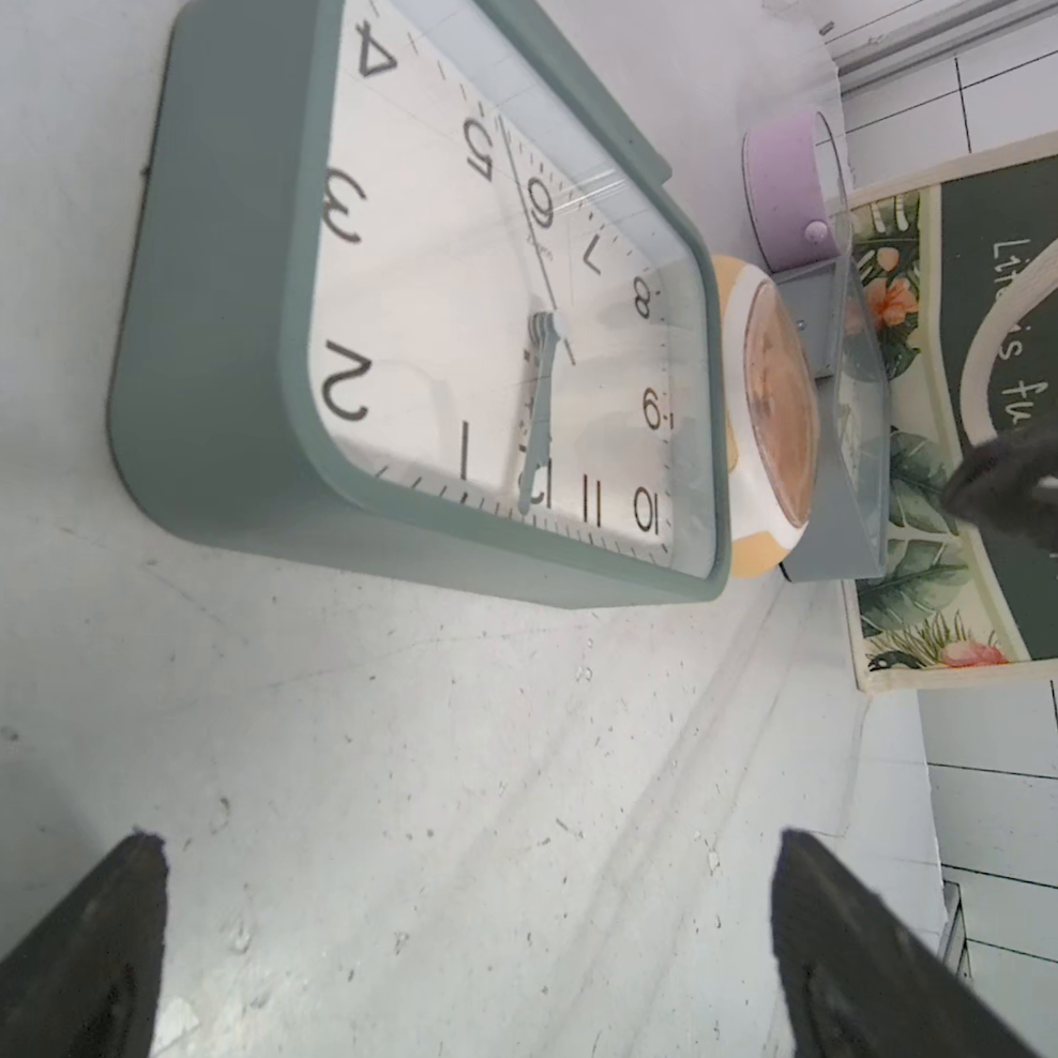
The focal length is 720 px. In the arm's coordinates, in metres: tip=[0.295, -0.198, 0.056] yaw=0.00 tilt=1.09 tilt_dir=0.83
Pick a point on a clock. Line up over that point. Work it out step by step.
Clock: pixel (501, 289)
Where the gripper would land: (260, 820)
Offset right in the picture: about 0.021 m
Offset up in the picture: about 0.087 m
Picture right, in the arm's axes = (cos(yaw), sin(yaw)) = (cos(0.00), sin(0.00)) = (1.000, 0.000)
Picture up, in the arm's axes = (-sin(yaw), cos(yaw)) = (0.000, 1.000)
Move = offset right * picture right + offset up * picture up = 0.021 * (1.000, 0.000) + 0.087 * (0.000, 1.000) = (0.021, 0.087) m
Target = tip + move = (0.295, -0.198) + (0.021, 0.087) = (0.316, -0.111) m
Distance to move = sqrt(0.021^2 + 0.087^2) = 0.089 m
Lined up already (within 0.02 m)? 0.089 >= 0.02, so no
